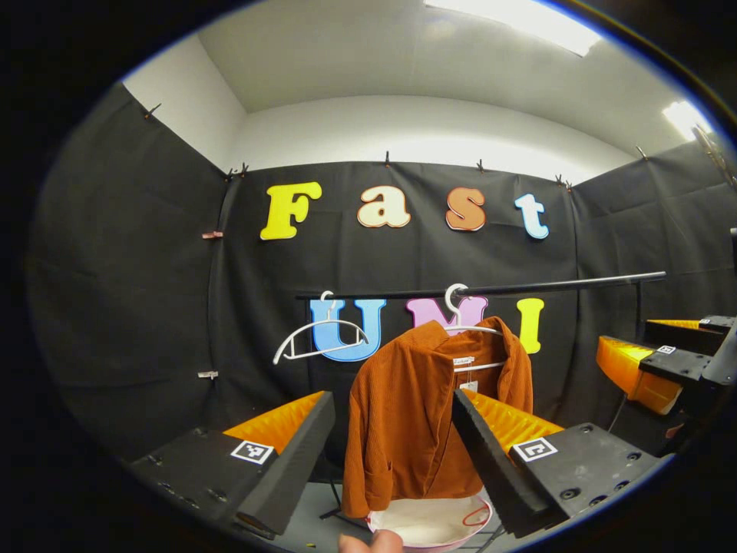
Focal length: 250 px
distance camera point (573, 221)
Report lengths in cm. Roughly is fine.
Around 102 cm
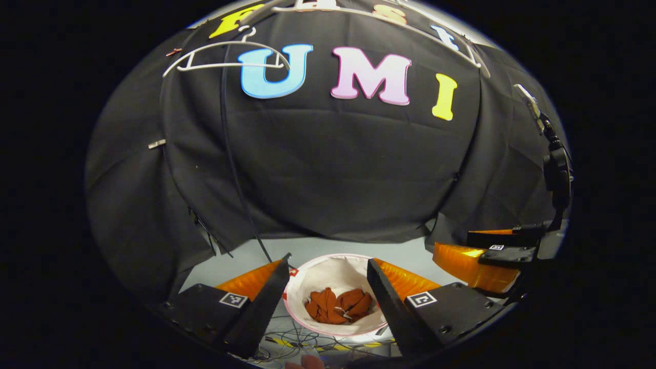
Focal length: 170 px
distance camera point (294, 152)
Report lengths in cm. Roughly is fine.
Around 70 cm
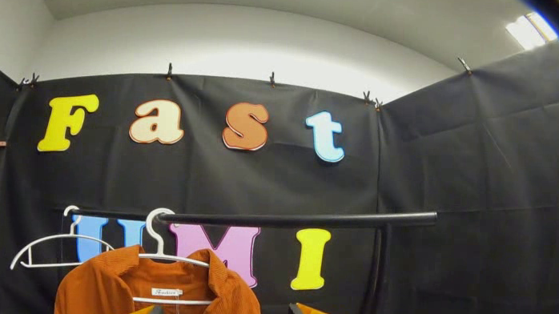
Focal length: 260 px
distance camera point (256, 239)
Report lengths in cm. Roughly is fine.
Around 97 cm
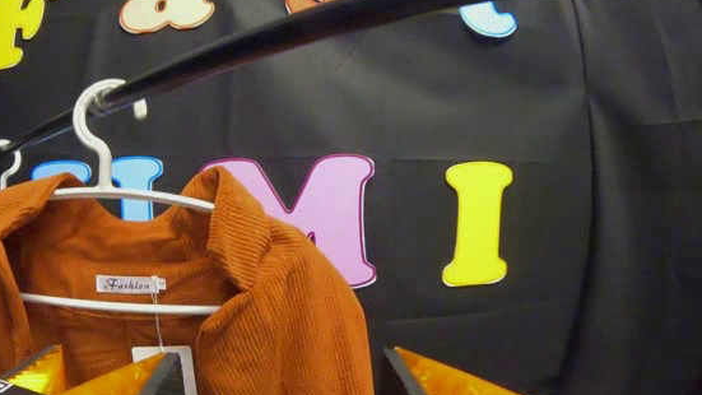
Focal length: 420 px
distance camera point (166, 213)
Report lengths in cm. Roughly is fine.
Around 31 cm
